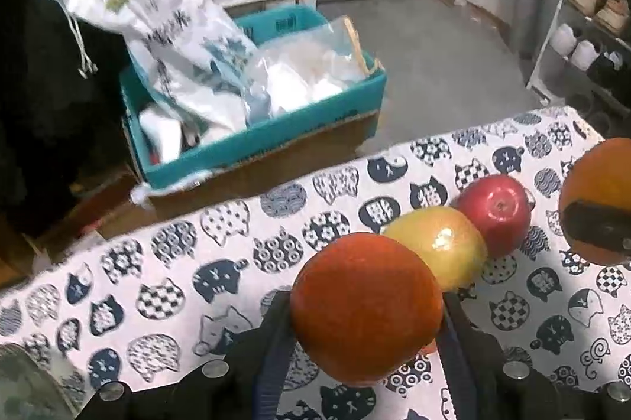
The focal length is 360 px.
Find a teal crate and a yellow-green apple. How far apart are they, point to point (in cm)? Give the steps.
Teal crate: pixel (271, 133), depth ≈ 42.5 cm
Yellow-green apple: pixel (440, 246), depth ≈ 25.6 cm
Difference in the image plane ≈ 20.3 cm
Depth difference = 42.5 - 25.6 = 16.9 cm
Total distance = √(difference in the image plane² + depth difference²) = √(20.3² + 16.9²) = 26.4 cm
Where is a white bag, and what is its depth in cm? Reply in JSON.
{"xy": [159, 9], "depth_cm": 37.9}
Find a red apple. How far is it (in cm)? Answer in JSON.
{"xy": [496, 213], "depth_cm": 28.4}
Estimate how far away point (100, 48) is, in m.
0.360
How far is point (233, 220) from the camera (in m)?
0.289
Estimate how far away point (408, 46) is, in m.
1.236
